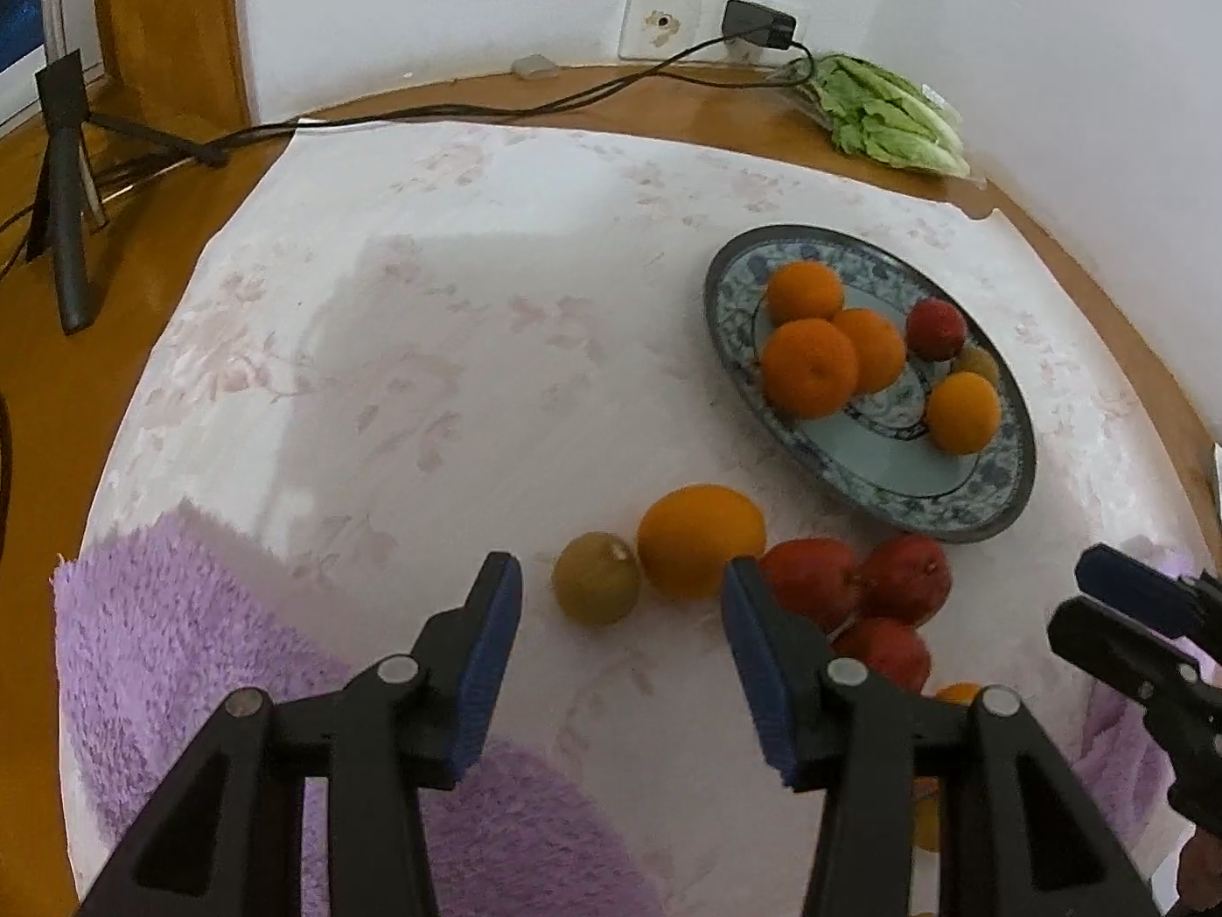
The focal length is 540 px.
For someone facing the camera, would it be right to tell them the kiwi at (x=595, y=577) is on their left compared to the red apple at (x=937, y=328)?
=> No.
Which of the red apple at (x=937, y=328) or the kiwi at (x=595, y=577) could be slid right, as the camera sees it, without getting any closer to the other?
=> The red apple.
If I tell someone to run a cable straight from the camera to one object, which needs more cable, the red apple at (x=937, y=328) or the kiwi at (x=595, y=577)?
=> The red apple.
